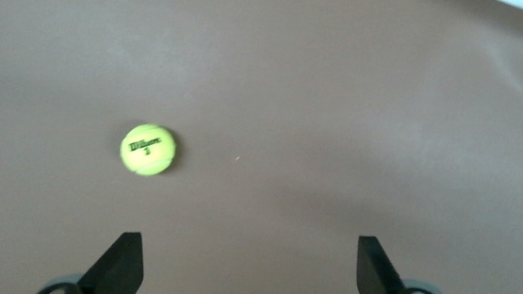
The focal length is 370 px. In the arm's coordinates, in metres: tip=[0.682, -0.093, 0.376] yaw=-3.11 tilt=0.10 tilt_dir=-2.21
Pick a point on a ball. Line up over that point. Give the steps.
Ball: at (148, 149)
Going straight down, the gripper lands at: (251, 157)
Offset right in the picture: about -0.133 m
Offset up in the picture: about 0.021 m
Picture right, in the arm's axes = (cos(yaw), sin(yaw)) = (cos(-3.11), sin(-3.11)) = (-1.000, -0.032)
Picture up, in the arm's axes = (-sin(yaw), cos(yaw)) = (0.032, -1.000)
Move = offset right * picture right + offset up * picture up = -0.133 * (-1.000, -0.032) + 0.021 * (0.032, -1.000) = (0.134, -0.017) m
Goal = tip + move = (0.682, -0.093) + (0.134, -0.017) = (0.816, -0.110) m
Distance to move = sqrt(0.134^2 + (-0.017)^2) = 0.135 m
Lined up already (within 0.02 m)? 0.135 >= 0.02, so no
